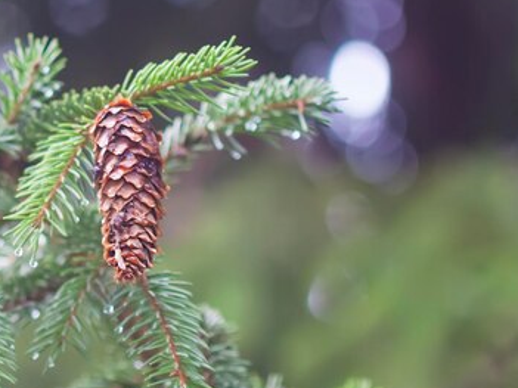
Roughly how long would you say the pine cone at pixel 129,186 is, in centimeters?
7.8 centimeters.
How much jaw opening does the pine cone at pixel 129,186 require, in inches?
1.2 inches.
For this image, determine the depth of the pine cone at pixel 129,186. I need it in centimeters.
66.7 centimeters.
